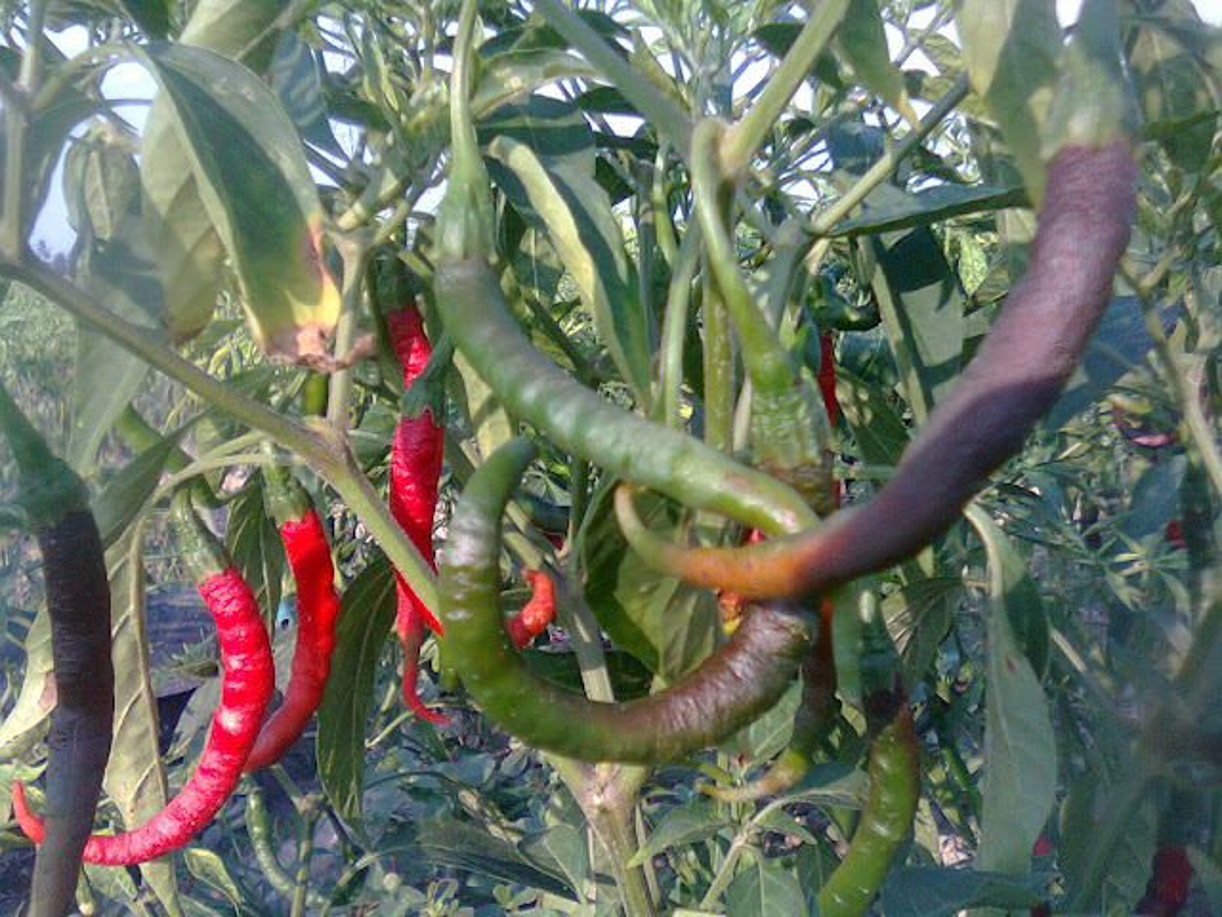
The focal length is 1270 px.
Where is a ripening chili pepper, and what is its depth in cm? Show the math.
Pixel: (965, 409)
Opposite edges: (755, 597), (1133, 161)
Apparent size = √((1133 − 755)² + (597 − 161)²) = 577 px
True size ≈ 11.7 cm
Depth = focal length × true size ÷ apparent size = 1270 × 11.7 ÷ 577 = 25.8 cm
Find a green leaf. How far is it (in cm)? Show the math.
Pixel: (1011, 721)
Opposite edges: (988, 514), (1018, 870)
Apparent size = √((1018 − 988)² + (870 − 514)²) = 357 px
True size ≈ 10.8 cm
Depth = focal length × true size ÷ apparent size = 1270 × 10.8 ÷ 357 = 38.4 cm
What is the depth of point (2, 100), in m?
0.355
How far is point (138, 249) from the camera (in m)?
0.396
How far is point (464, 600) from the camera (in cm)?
29.9
